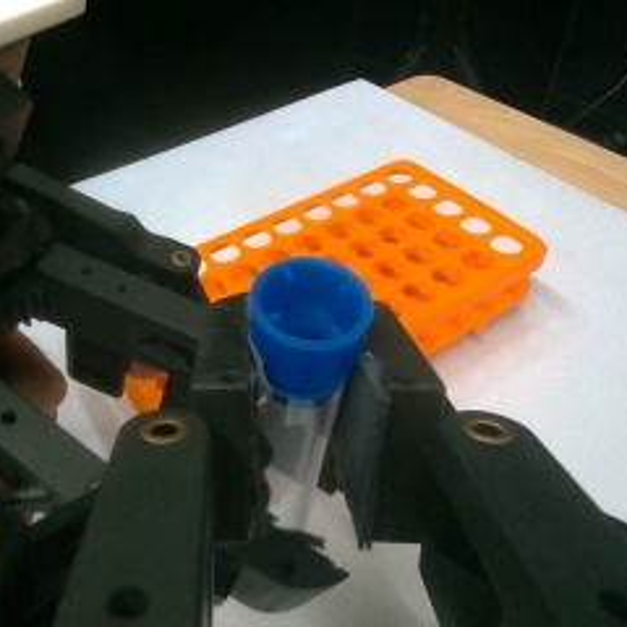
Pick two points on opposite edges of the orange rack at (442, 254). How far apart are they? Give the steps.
Actual span: about 16.4 cm
Edges: (263, 218), (529, 286)
Span in the image = sqrt((529 - 263)^2 + (286 - 218)^2) = 275 px
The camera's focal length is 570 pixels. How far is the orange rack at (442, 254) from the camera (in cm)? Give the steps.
Depth = focal length * actual span / span in the image = 570 * 16.4 / 275 = 34.0 cm
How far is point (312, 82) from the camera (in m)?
1.393
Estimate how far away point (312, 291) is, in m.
0.092
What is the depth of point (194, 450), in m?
0.066
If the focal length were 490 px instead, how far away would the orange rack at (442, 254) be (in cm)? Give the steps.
Depth = focal length * actual span / span in the image = 490 * 16.4 / 275 = 29.2 cm
